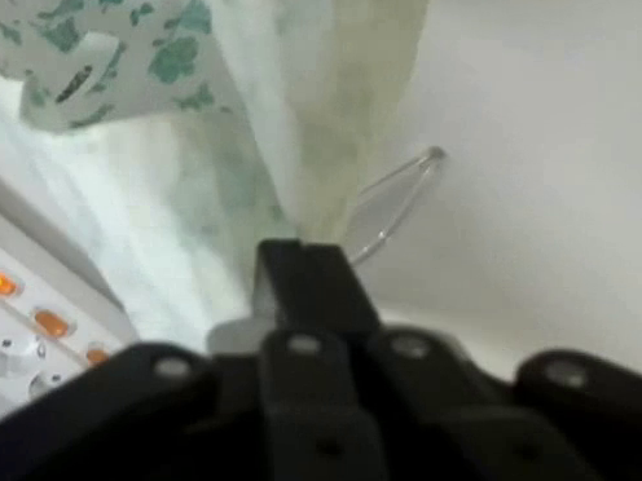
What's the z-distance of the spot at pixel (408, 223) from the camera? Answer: Approx. 0.572 m.
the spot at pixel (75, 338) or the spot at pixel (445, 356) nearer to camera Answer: The spot at pixel (445, 356).
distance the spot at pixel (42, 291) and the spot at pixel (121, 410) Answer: Approx. 0.407 m.
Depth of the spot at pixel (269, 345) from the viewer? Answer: Approx. 0.131 m.
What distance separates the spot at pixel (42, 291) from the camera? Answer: Approx. 0.496 m.
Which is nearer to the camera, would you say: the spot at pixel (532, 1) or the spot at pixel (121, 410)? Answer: The spot at pixel (121, 410).
